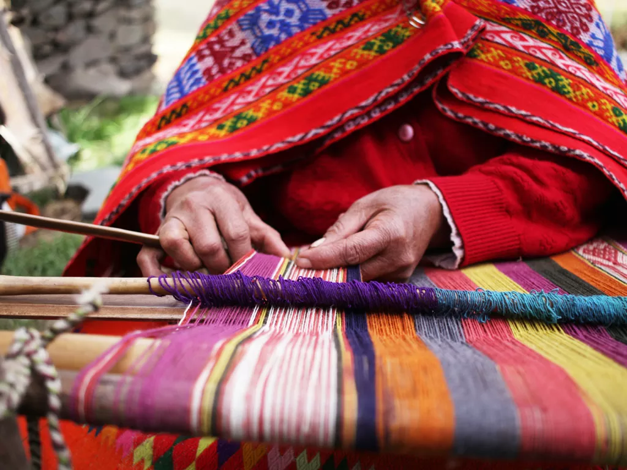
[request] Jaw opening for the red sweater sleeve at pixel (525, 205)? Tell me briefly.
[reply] Just about 11.9 cm.
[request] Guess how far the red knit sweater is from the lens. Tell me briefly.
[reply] 62.7 cm or so.
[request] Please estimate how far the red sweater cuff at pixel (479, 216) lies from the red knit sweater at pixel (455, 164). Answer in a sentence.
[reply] It's about 12.0 cm.
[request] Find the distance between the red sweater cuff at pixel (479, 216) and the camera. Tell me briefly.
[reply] Maybe 52.9 cm.
